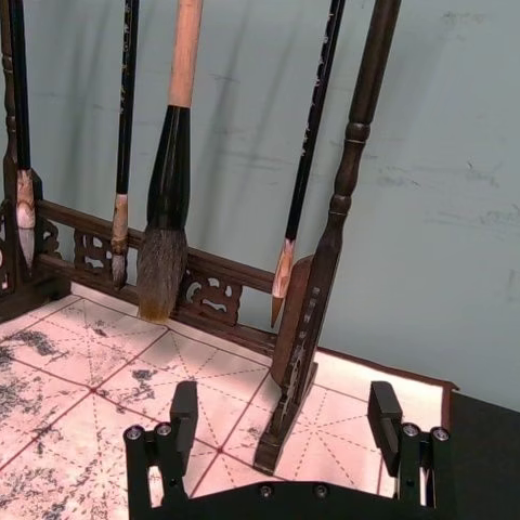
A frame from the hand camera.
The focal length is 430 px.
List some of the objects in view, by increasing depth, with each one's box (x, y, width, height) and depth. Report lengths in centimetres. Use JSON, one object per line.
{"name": "calligraphy brush", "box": [271, 0, 73, 327], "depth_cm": 26.2}
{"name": "calligraphy brush", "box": [136, 0, 67, 322], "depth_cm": 26.9}
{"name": "calligraphy brush", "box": [110, 0, 30, 288], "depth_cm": 29.4}
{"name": "calligraphy brush", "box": [9, 0, 27, 272], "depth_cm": 31.6}

